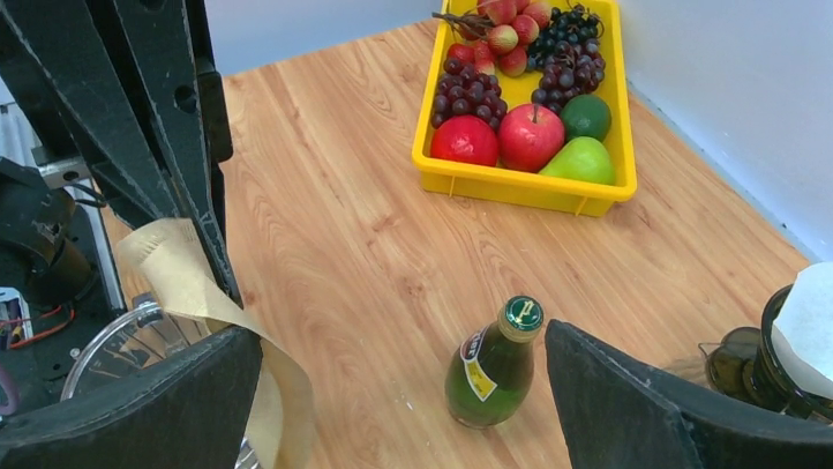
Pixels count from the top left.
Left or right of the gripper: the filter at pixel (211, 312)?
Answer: left
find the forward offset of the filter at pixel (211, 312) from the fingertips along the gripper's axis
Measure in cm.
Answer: 0.9cm
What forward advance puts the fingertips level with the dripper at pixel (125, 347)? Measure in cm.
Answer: 6.1cm
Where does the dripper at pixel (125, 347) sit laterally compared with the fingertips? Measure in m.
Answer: left by 0.150m
